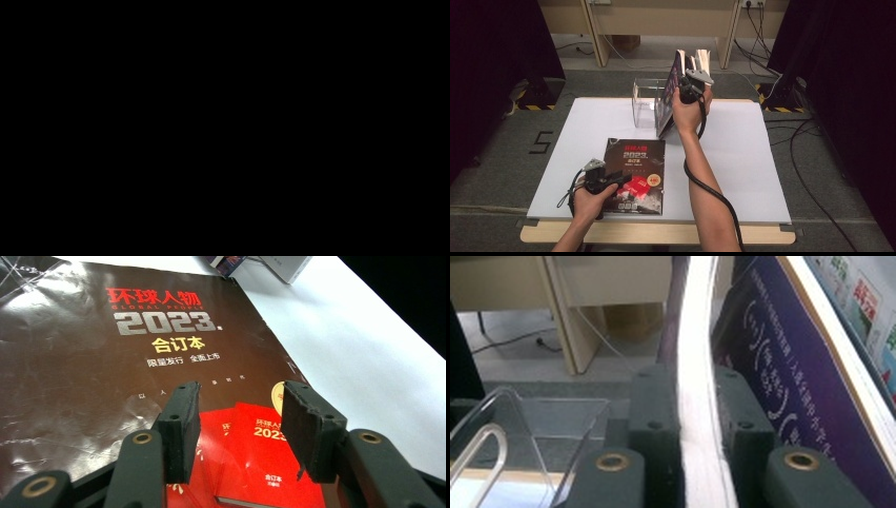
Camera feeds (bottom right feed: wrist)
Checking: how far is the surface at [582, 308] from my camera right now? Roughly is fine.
1.7 metres.
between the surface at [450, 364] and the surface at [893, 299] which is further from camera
The surface at [450, 364].
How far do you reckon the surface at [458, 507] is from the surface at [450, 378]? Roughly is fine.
1.2 metres.
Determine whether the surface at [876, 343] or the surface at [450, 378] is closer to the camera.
The surface at [876, 343].
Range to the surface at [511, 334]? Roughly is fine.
2.2 metres.
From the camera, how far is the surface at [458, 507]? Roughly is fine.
0.4 metres.
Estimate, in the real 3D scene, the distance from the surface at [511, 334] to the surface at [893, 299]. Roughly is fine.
2.3 metres.
